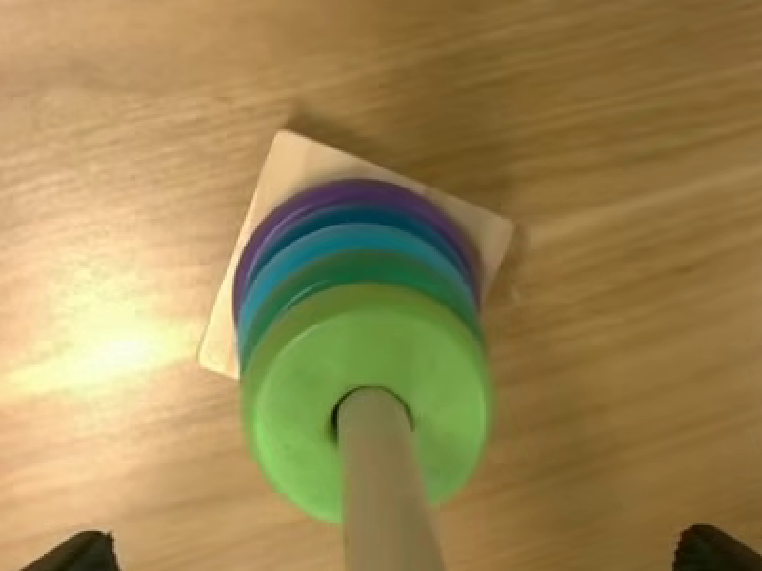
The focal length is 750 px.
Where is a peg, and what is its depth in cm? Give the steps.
Location: (395, 558)
Endpoints: (344, 546), (437, 539)
Size in the image = √((437 - 344)² + (546 - 539)²) = 93 px
Real size ≈ 1.3 cm
Distance = focal length × real size / size in the image = 750 × 1.3 / 93 = 10.5 cm
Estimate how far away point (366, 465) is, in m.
0.12
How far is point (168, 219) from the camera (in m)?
0.26
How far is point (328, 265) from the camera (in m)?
0.17
